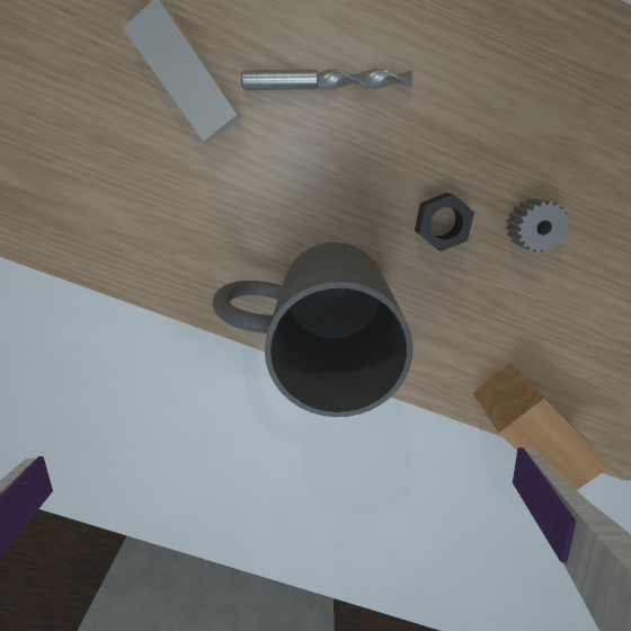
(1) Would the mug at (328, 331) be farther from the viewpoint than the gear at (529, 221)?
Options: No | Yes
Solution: Yes
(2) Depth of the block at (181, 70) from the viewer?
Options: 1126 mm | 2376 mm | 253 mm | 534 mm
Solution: 253 mm
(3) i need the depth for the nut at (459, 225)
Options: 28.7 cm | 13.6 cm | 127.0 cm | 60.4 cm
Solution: 28.7 cm
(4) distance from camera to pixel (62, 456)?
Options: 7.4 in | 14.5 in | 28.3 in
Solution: 14.5 in
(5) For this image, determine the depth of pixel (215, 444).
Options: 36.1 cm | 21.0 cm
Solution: 36.1 cm
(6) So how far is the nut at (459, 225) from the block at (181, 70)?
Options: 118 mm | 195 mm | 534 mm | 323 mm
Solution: 195 mm
